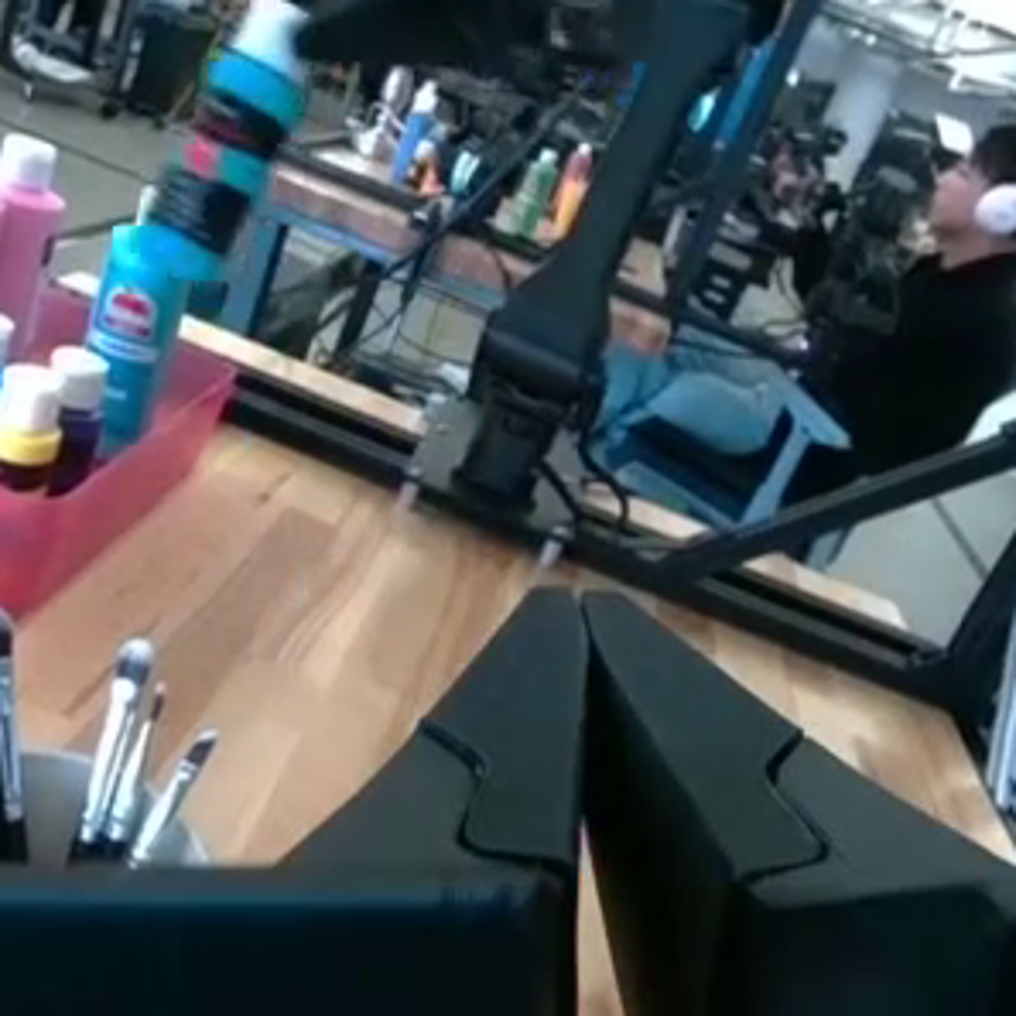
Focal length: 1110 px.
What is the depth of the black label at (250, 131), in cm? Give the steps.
Real span ≈ 3.0 cm
Opposite edges: (198, 109), (280, 144)
Span in pixels = √((280 - 198)² + (144 - 109)²) = 89 px
Distance = focal length · real span / span in pixels = 1110 · 3.0 / 89 = 37.4 cm
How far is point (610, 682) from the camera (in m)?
0.08
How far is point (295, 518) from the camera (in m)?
0.70
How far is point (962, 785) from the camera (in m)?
0.70
